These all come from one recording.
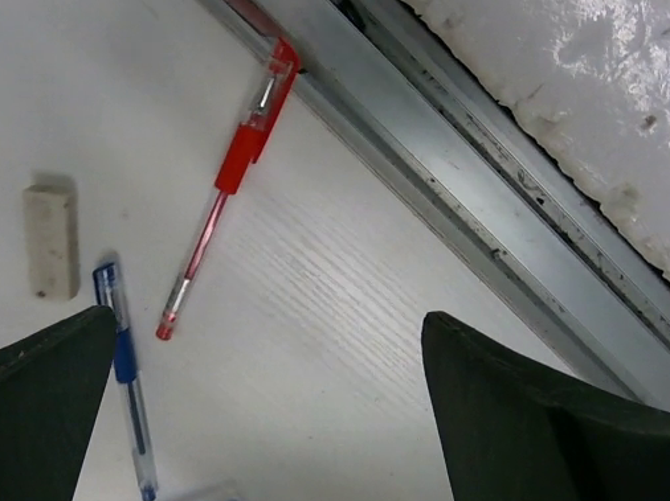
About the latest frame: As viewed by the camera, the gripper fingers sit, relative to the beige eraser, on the right.
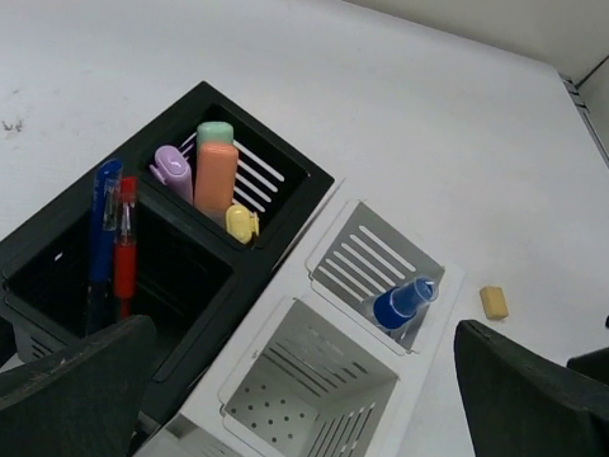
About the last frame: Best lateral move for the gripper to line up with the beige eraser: right.
